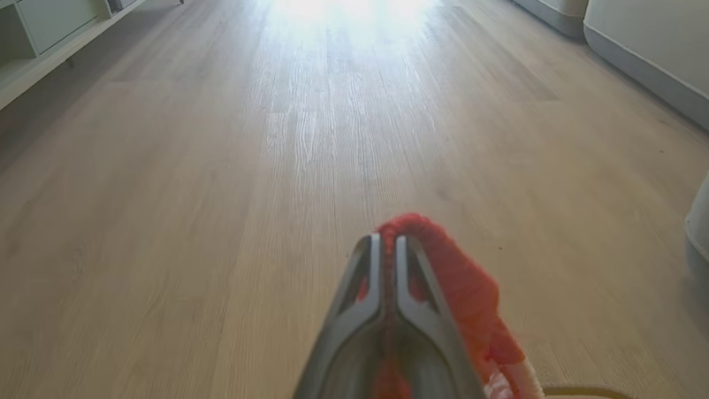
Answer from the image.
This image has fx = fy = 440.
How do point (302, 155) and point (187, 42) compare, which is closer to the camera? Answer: point (302, 155)
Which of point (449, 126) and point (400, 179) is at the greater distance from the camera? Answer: point (449, 126)
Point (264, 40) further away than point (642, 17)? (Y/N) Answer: Y
